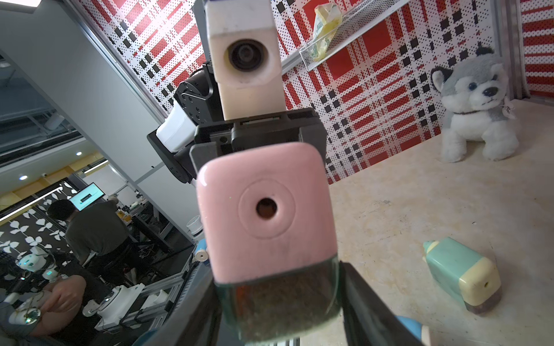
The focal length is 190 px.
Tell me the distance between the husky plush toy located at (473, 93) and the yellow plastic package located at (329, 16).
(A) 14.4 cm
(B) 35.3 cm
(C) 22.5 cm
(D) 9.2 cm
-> B
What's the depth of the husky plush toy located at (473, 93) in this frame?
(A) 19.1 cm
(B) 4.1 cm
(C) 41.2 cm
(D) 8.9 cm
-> C
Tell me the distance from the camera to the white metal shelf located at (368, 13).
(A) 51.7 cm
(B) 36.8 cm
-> A
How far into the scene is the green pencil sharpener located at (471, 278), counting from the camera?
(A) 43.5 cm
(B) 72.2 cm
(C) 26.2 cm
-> C
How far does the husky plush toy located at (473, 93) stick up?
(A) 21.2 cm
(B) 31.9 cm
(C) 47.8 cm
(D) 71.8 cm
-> A
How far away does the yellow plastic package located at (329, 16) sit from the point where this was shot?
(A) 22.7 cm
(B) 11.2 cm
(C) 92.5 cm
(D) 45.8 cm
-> D
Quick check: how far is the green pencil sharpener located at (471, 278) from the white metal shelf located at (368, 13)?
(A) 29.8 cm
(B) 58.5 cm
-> B
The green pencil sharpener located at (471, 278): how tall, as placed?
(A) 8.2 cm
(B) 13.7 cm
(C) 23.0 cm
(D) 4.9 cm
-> A
